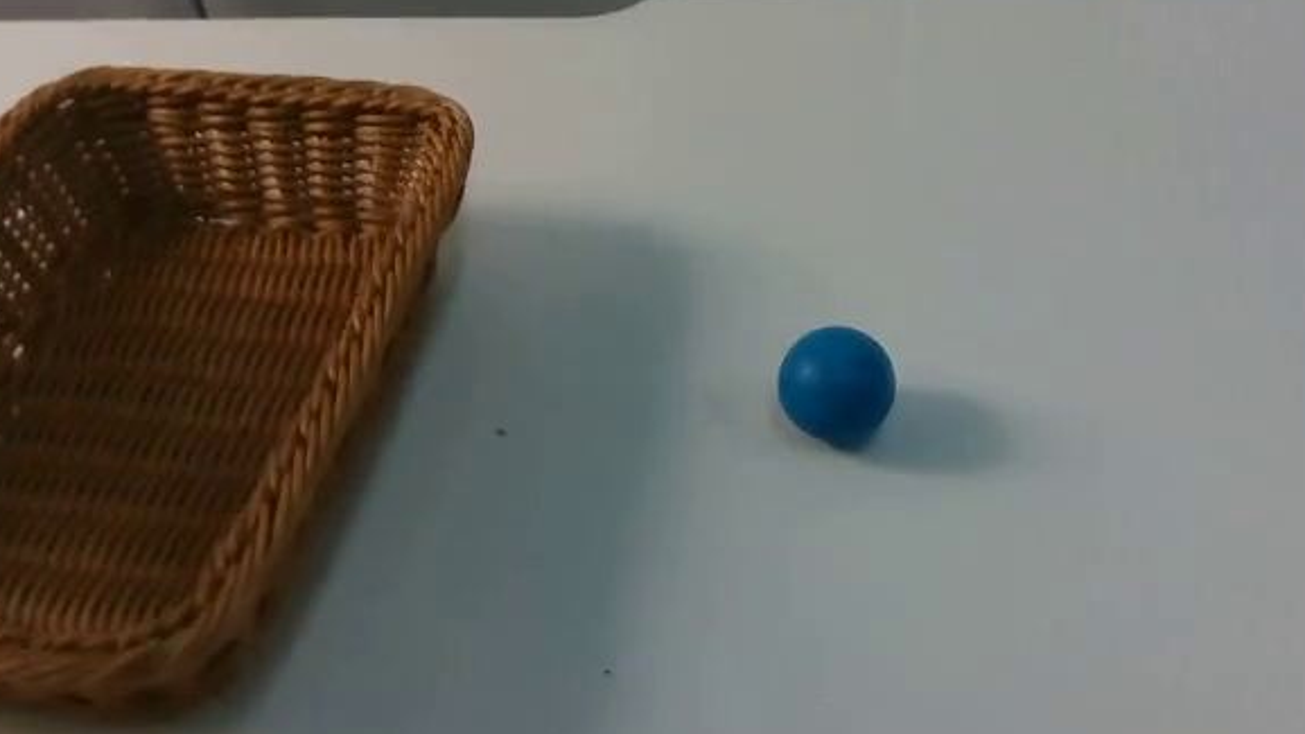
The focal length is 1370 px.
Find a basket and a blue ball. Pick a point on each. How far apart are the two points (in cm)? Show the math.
Basket: pixel (199, 247), depth ≈ 60.1 cm
Blue ball: pixel (836, 373), depth ≈ 50.1 cm
Offset across the image ≈ 27.3 cm
Depth offset = 60.1 − 50.1 = 10.0 cm
Total distance = √(offset across the image² + depth offset²) = √(27.3² + 10.0²) = 29.1 cm
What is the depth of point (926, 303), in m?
0.581
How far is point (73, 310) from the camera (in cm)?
57.6
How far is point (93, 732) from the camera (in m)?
0.454
